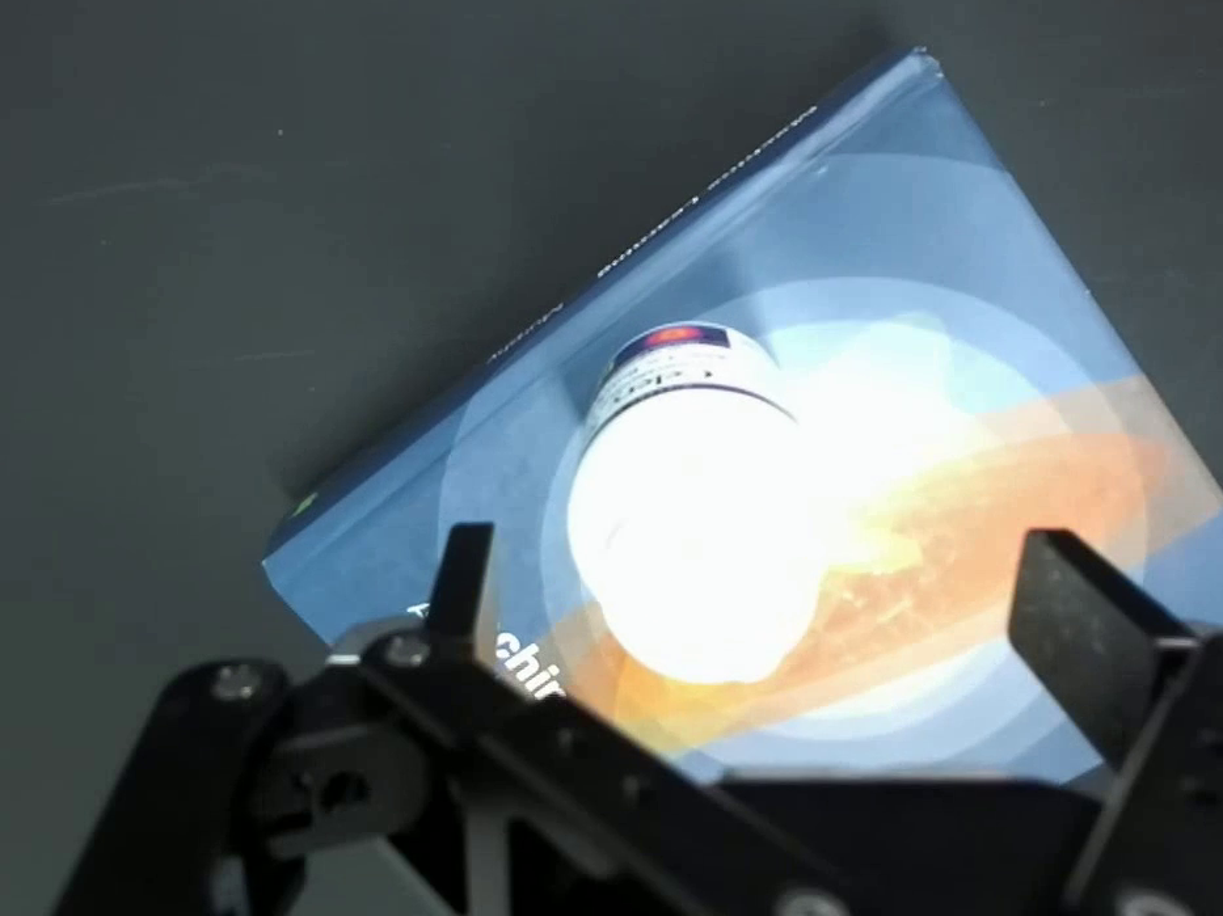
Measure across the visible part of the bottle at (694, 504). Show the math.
True size: about 4.9 cm
Opposite edges: (567, 524), (808, 488)
Apparent size = sqrt((808 - 567)^2 + (524 - 488)^2) = 244 px
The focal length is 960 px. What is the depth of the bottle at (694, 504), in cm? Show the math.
Depth = focal length * true size / apparent size = 960 * 4.9 / 244 = 19.3 cm
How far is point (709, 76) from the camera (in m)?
0.278
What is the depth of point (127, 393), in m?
0.326
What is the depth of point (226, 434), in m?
0.329
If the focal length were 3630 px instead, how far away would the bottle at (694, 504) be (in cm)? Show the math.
Depth = focal length * true size / apparent size = 3630 * 4.9 / 244 = 72.9 cm
